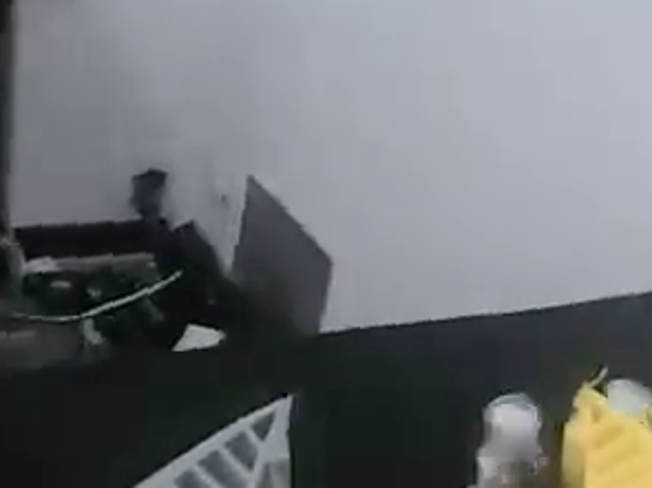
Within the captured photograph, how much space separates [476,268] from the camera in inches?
44.64

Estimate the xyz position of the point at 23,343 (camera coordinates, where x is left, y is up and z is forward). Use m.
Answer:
(0.525, -0.173, 1.799)

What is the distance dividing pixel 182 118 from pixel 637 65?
1081 mm

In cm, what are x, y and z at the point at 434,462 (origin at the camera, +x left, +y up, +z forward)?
(-5.9, -11.8, 54.0)

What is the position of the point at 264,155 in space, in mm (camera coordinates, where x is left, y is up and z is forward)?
(96, 138, 1569)

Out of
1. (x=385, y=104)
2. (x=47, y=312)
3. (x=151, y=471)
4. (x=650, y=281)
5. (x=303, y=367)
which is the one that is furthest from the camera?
(x=47, y=312)

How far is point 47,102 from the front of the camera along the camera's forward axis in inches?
73.38

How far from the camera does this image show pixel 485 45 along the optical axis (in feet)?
3.508

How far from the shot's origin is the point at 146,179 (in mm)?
1953

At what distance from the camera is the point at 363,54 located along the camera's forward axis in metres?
1.281

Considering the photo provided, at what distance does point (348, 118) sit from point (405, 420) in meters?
0.812

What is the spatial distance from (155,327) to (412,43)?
827mm

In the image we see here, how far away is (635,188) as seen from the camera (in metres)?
0.904

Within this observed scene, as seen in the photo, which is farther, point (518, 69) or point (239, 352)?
point (518, 69)

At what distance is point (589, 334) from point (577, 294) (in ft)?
1.008

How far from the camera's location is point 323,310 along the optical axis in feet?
4.806

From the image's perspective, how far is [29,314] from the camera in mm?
1841

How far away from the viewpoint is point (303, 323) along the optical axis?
1523 mm

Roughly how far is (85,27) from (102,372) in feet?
4.459

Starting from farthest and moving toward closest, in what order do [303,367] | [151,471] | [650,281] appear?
[650,281] > [303,367] > [151,471]

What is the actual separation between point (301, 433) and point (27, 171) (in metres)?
1.511

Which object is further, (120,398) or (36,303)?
(36,303)

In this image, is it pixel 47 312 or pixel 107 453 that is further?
pixel 47 312
